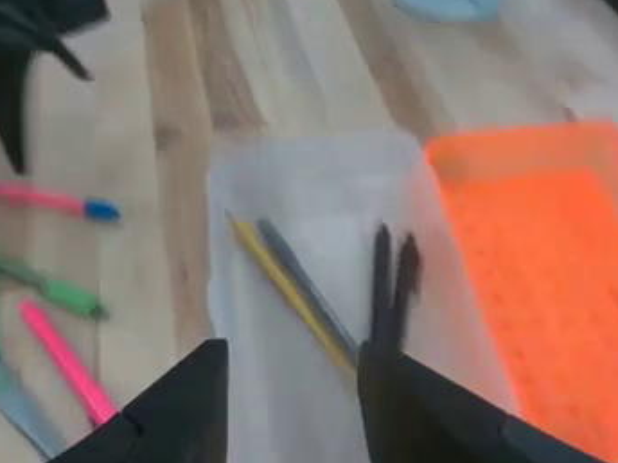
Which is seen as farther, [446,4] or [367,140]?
[446,4]

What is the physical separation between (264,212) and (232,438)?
0.15m

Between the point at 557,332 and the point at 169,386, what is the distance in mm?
300

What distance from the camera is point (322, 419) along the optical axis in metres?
0.30

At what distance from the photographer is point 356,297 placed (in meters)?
0.34

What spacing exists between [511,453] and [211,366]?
4.4 centimetres

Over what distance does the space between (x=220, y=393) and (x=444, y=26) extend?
49.7 centimetres

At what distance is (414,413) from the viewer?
0.267ft

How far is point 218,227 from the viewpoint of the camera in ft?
1.16

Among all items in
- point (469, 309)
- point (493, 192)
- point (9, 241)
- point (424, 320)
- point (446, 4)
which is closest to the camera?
point (469, 309)

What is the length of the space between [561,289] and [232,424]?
203 mm

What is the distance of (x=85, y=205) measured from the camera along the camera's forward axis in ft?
1.22

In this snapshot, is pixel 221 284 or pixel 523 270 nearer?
pixel 221 284

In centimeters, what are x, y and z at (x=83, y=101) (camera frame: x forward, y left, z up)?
(44.8, 17.7, 10.2)

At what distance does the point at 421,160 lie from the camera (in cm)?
36.7

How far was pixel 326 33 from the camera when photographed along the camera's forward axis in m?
0.51

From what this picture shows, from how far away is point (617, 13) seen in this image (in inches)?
21.19

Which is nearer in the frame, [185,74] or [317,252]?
[317,252]

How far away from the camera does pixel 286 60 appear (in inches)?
19.19

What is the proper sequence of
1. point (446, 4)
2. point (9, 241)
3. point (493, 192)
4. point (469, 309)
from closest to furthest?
point (469, 309) < point (9, 241) < point (493, 192) < point (446, 4)

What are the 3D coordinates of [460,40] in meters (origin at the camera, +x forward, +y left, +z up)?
(0.510, -0.123, 0.157)

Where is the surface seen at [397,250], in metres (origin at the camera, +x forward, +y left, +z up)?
(0.359, -0.052, -0.012)

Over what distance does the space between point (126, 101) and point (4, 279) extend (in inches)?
6.90
